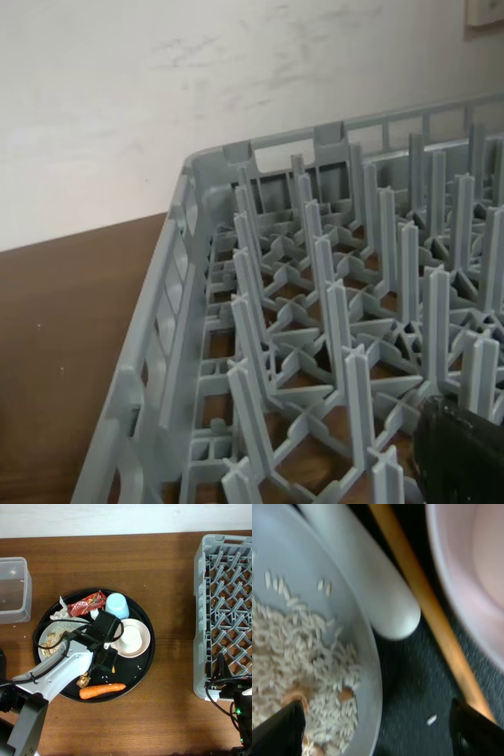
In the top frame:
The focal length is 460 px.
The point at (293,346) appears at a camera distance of 32.8cm.
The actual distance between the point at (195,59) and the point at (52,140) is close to 20.8cm.
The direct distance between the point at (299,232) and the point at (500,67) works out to 35.3cm.
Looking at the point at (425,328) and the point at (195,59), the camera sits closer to the point at (425,328).
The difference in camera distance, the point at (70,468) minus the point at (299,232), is -16.7cm.
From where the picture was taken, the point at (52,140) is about 55.7cm away.
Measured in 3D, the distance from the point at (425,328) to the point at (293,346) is 9.2cm.
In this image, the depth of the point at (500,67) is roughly 58.7cm.
